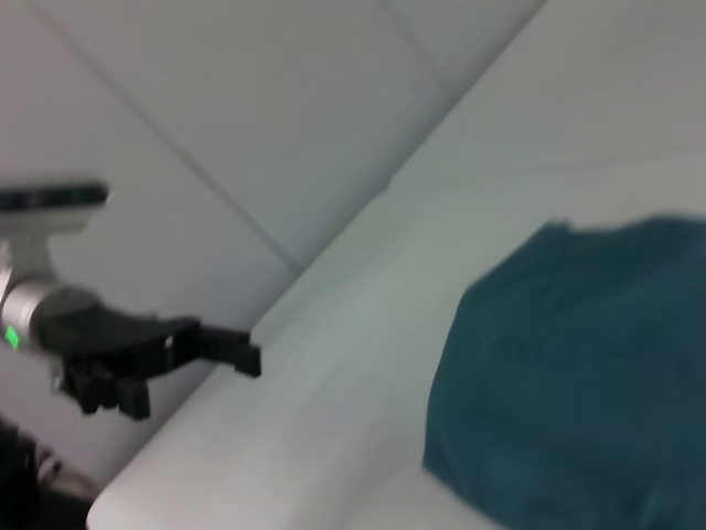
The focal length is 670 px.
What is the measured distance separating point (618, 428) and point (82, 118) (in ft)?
2.308

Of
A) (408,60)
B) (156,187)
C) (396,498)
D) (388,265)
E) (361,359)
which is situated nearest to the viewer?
(396,498)

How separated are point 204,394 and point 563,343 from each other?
537 mm

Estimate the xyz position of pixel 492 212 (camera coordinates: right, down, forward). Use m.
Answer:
(0.135, -0.056, 0.677)

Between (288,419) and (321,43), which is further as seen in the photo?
(321,43)

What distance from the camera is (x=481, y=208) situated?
702 mm

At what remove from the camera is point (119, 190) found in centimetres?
84.1

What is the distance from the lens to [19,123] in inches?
30.74

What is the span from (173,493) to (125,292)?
282 mm

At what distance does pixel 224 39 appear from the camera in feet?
2.904

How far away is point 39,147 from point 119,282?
18.6 cm

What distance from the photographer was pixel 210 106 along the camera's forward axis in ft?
2.902

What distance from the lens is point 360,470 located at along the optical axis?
0.505m

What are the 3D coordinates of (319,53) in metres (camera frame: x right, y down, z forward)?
(-0.056, -0.302, 0.945)

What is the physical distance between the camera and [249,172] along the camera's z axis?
0.916m

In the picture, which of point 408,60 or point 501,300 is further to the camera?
point 408,60

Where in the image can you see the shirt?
(574, 364)

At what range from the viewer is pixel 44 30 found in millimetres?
786
